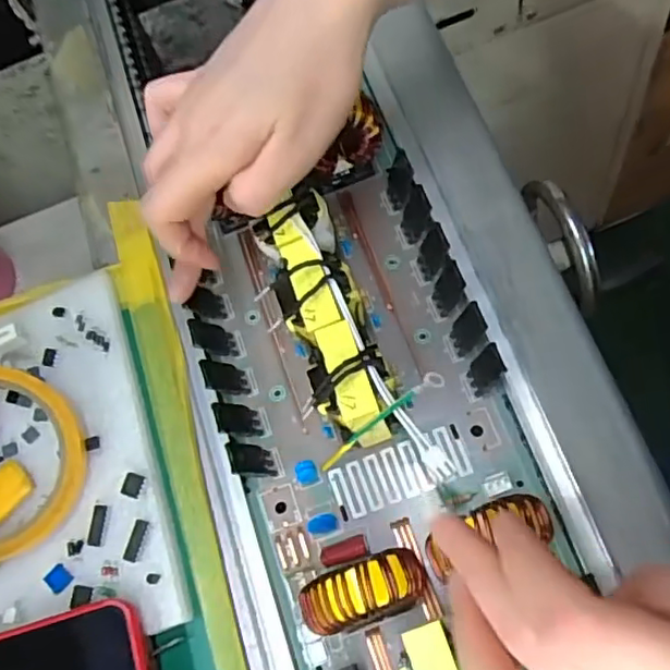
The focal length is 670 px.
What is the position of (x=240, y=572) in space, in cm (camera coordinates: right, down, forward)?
(-4.4, 11.1, 30.1)

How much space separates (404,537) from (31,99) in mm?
494

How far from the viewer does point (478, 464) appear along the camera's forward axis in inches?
12.11

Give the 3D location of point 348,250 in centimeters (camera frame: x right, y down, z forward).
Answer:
(0.8, -4.4, 36.7)

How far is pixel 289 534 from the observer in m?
0.313

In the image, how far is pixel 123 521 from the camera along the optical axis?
31.0 centimetres

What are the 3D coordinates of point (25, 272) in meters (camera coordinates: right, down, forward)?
(-0.236, -0.044, 0.540)

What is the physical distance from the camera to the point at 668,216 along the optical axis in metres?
1.251

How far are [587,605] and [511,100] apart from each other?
2.315 feet

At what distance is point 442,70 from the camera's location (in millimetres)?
389

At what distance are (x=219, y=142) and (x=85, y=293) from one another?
5.20 inches

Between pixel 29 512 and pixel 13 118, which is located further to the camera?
pixel 13 118

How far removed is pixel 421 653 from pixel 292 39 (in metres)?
0.238

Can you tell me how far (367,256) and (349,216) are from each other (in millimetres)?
30

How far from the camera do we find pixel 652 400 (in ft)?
4.188

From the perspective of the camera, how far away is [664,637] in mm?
132

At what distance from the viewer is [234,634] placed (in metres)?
0.279

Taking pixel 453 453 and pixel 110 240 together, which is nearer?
pixel 453 453

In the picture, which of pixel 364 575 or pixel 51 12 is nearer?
pixel 364 575

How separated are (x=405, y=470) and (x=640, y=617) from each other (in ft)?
0.598

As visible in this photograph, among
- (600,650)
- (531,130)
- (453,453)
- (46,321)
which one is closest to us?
(600,650)

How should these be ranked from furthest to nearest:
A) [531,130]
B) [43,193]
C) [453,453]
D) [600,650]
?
[531,130], [43,193], [453,453], [600,650]

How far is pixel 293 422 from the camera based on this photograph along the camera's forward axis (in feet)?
1.099
